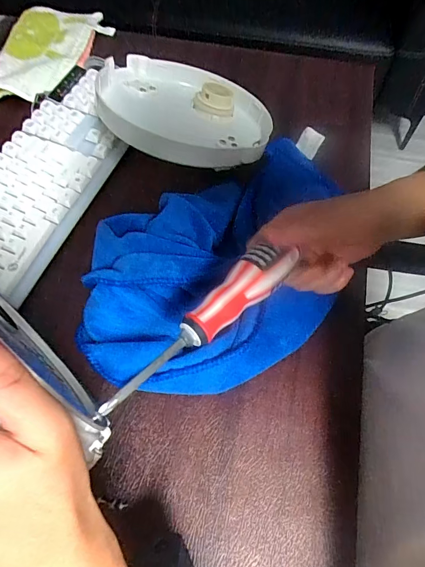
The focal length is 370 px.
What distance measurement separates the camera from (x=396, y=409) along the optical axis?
28.3 cm

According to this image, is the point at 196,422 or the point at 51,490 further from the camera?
the point at 196,422

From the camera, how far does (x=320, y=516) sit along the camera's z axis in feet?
0.956

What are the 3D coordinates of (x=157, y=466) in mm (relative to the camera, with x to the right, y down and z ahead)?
(-46, 152, 307)

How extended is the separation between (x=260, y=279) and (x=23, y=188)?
30.7cm

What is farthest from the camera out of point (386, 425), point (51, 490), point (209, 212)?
point (209, 212)

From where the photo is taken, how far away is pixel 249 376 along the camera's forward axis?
324 millimetres

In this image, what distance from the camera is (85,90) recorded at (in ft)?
1.580

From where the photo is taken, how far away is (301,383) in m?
0.337

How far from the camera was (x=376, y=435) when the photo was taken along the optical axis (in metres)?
0.306

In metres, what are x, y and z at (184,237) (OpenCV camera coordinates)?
(-0.028, -0.045, 0.362)

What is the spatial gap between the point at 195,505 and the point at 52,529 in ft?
0.562

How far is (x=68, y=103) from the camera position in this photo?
480 millimetres

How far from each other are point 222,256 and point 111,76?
28.2cm

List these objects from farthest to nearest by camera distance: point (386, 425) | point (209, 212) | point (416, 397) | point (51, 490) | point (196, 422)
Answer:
point (209, 212), point (196, 422), point (386, 425), point (416, 397), point (51, 490)

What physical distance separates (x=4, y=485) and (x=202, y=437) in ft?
0.651

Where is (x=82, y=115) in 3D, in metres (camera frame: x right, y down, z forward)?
(-0.165, -0.213, 0.470)

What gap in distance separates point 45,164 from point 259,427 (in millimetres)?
371

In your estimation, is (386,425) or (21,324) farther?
(21,324)

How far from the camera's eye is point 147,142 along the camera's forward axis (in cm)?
36.7

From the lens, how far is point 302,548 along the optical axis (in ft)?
0.922

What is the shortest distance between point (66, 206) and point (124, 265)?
5.29 inches
